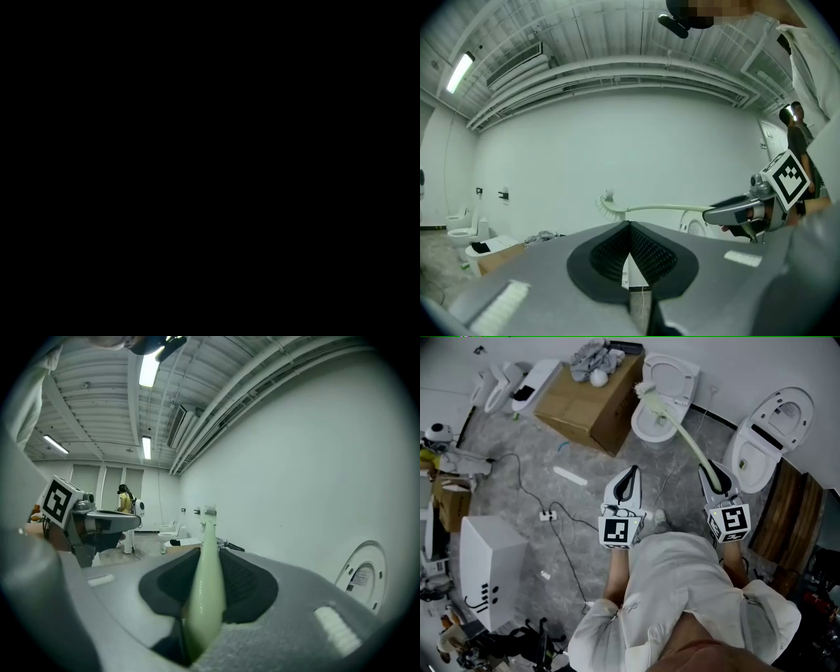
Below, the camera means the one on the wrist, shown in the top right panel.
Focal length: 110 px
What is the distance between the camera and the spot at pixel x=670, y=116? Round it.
approximately 124 centimeters
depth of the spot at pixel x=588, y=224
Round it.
approximately 95 centimeters
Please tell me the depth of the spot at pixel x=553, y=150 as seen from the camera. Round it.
approximately 112 centimeters
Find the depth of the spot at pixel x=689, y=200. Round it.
approximately 102 centimeters
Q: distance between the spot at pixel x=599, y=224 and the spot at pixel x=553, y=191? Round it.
approximately 61 centimeters
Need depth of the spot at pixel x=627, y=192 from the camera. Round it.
approximately 103 centimeters
